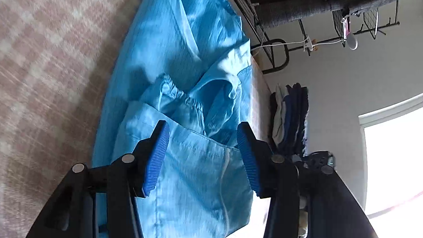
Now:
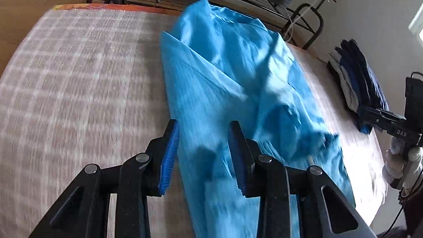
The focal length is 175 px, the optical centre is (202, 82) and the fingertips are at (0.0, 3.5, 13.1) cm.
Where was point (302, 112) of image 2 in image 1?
[237, 106]
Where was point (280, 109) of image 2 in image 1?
[222, 86]
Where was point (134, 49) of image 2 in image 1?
out of view
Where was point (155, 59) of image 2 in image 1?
out of view
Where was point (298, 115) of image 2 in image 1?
[233, 103]
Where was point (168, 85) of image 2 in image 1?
[143, 6]
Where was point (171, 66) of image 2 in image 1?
out of view
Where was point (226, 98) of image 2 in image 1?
[182, 49]
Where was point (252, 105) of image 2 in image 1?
[200, 69]
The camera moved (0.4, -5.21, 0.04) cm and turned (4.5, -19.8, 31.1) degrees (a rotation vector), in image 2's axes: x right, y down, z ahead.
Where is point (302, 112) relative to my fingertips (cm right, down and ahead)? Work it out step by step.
Same point in image 1: (237, 106)
Lens distortion: too large to triangulate
Depth by eye ~ 25.2 cm
Right of the camera ~ 16.5 cm
Down from the camera ~ 5.0 cm
Offset = (right, down, depth) - fingertips = (16.5, 5.0, 25.2) - (0.0, 3.5, 13.1) = (16.5, 1.5, 12.1) cm
Between the fingers? no
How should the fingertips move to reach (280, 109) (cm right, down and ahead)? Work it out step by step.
Same point in image 1: (222, 86)
Lens distortion: small
Corrected for the turn = (222, 86) rotated by (-4.5, 19.8, -31.1) degrees = (288, 71)
Disparity in y = 71 - 109 = -38 px
Pixels from centre = 71 - 82 = -11 px
Depth = (focal length * move down - pixels from centre * move ahead) / disparity = (175 * (-5.21) - (-11) * 0.04) / (-38) = (-911.75 - (-0.44)) / (-38) = -911.31 / (-38) = 24.0 cm
Right of the camera ~ 11.6 cm
Down from the camera ~ 4.1 cm
Offset = (right, down, depth) - fingertips = (11.6, 4.1, 24.0) - (0.0, 3.5, 13.1) = (11.6, 0.6, 10.9) cm
Between the fingers? no
